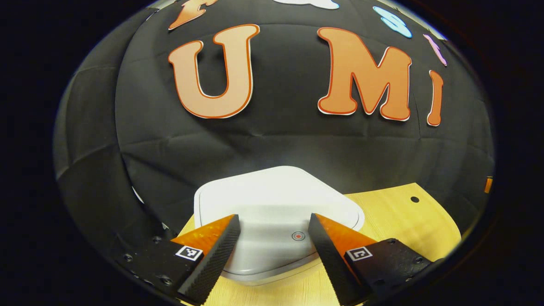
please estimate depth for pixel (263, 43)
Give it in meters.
0.306m.

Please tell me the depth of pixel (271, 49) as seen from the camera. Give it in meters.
0.316m.

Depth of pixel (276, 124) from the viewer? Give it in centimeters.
43.0cm.

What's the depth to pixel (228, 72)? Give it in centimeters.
34.6cm.

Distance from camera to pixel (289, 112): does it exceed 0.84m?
No.

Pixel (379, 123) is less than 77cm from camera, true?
Yes.

